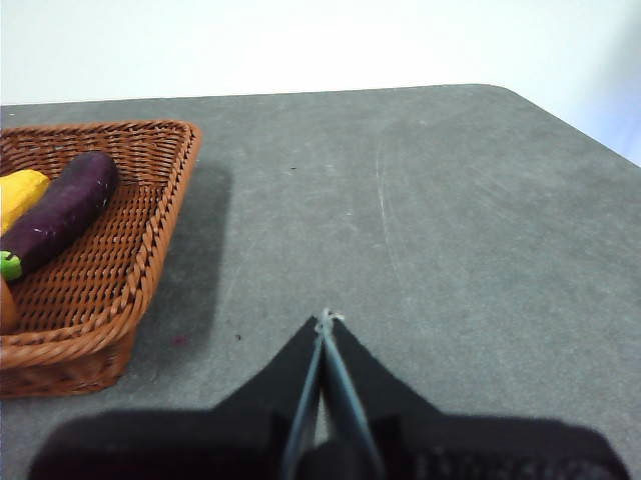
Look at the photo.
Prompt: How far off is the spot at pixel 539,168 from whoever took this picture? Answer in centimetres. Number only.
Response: 48.9

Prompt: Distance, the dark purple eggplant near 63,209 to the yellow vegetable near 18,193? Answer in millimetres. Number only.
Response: 45

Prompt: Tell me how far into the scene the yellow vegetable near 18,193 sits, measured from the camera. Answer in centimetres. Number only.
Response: 34.3

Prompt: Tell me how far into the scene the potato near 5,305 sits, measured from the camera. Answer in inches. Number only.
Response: 9.7

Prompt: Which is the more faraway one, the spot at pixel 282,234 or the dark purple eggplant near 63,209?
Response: spot at pixel 282,234

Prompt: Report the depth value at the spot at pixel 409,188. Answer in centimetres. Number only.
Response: 45.5

